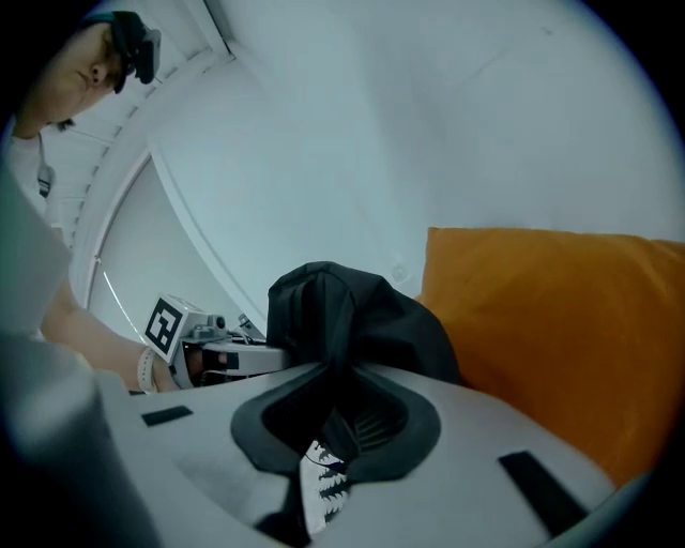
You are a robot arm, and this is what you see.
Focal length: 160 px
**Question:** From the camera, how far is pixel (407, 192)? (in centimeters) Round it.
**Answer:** 81

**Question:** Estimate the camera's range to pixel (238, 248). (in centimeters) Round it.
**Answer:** 91

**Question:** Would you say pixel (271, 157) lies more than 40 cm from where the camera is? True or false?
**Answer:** True.

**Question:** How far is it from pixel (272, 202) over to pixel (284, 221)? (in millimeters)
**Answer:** 129

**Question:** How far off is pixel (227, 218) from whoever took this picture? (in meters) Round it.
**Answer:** 0.85

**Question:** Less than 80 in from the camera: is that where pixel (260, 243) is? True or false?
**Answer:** True.

